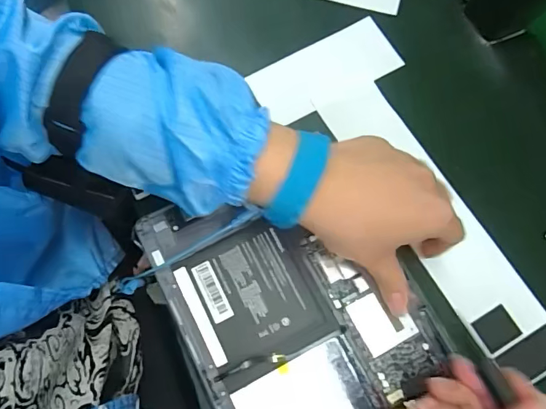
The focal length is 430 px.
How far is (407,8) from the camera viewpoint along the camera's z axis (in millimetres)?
415

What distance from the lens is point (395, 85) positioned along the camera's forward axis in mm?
395

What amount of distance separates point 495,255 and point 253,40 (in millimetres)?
270

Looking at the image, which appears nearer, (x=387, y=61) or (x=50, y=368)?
(x=50, y=368)

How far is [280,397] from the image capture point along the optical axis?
15.77 inches

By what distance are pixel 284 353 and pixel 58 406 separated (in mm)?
153

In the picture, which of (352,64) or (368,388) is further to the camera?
(352,64)

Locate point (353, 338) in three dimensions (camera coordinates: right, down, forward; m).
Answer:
(0.055, 0.094, 0.333)

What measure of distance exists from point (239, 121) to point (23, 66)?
4.91 inches

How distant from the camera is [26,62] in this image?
0.217m

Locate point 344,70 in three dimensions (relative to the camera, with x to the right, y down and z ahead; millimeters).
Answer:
(62, -122, 390)

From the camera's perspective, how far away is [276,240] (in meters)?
0.339

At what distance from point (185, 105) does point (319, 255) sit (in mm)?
164

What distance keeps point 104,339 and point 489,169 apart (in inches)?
13.69

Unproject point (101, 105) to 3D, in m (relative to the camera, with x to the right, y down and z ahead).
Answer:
(-0.100, -0.058, 0.237)

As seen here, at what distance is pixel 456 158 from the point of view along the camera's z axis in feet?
1.301

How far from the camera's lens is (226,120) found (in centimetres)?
24.0

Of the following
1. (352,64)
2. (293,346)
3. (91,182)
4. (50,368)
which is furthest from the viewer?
(352,64)

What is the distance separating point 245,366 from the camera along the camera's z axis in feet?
1.031

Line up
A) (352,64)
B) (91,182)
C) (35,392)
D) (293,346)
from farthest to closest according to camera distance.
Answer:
1. (352,64)
2. (293,346)
3. (91,182)
4. (35,392)

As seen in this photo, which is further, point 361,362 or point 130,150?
point 361,362

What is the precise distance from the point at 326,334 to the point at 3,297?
0.215 meters

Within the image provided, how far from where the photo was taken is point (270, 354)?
323 millimetres
